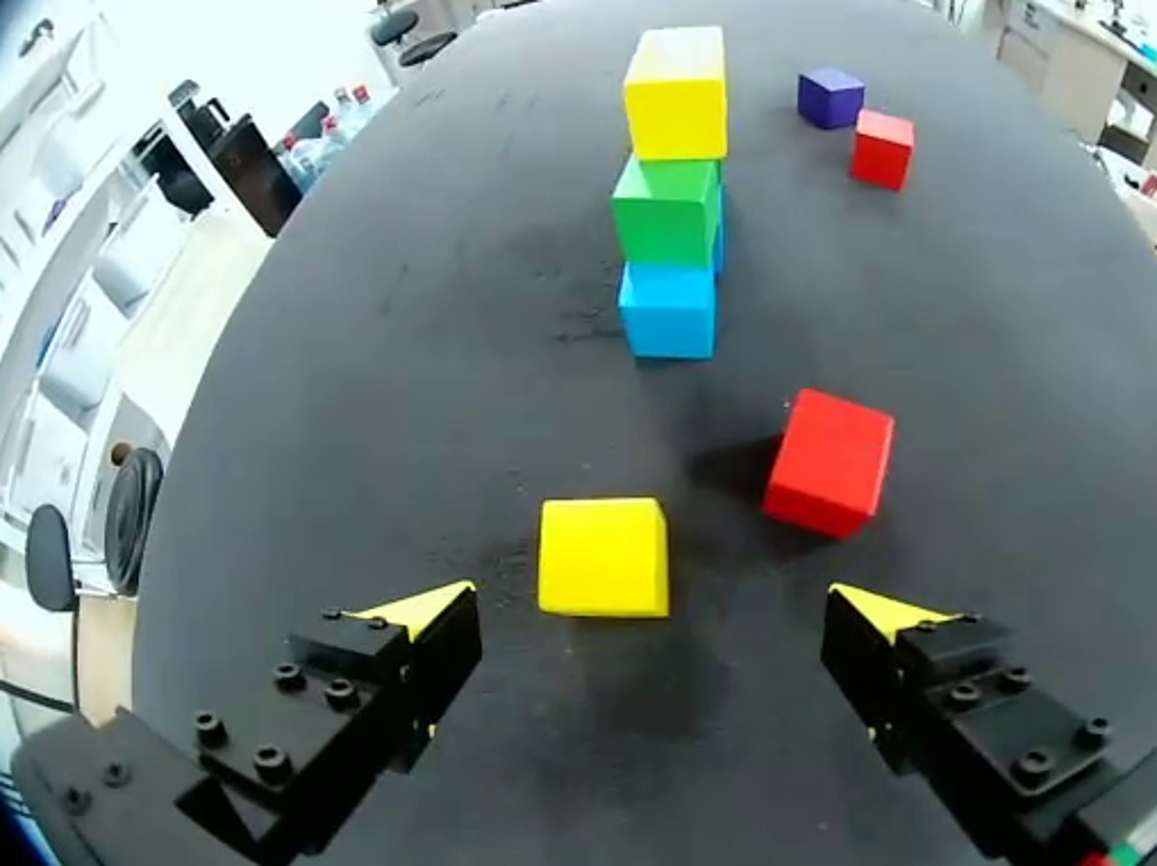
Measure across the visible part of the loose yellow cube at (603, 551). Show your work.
Real span ≈ 3.1 cm
Edge pixels: (603, 498), (603, 617)
Span in the image = 617 - 498 = 119 px
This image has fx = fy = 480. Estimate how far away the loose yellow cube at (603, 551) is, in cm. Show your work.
Distance from the camera = focal length × real span / span in the image = 480 × 3.1 / 119 = 12.5 cm
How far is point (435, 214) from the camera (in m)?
0.251
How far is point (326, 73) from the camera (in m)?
1.524
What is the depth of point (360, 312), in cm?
22.0
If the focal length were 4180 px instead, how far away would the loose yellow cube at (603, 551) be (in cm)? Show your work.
Distance from the camera = focal length × real span / span in the image = 4180 × 3.1 / 119 = 108.9 cm
